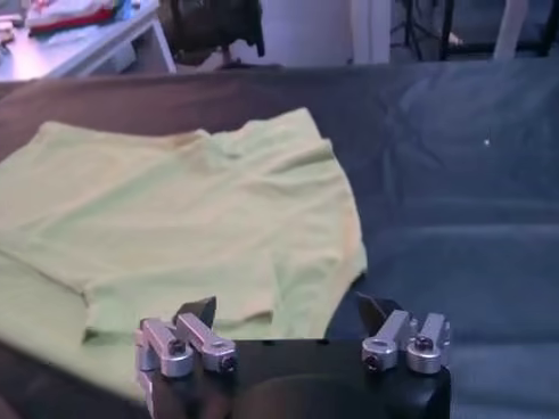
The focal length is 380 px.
- how far is the spot at pixel (x=344, y=33) from the spot at pixel (x=358, y=183) in real life
I need it in meters.
- 2.735 meters
- Which would the camera see as farther away: the spot at pixel (x=358, y=183) or the spot at pixel (x=107, y=48)?
- The spot at pixel (x=107, y=48)
- Can you see whether the spot at pixel (x=540, y=274) or the spot at pixel (x=264, y=208) is farther from the camera?
- The spot at pixel (x=264, y=208)
- Give me the range from the camera to the spot at pixel (x=122, y=67). I need it in meters.
- 2.822 meters
- Which is the more distant of the spot at pixel (x=327, y=219) and the spot at pixel (x=344, y=33)?
- The spot at pixel (x=344, y=33)
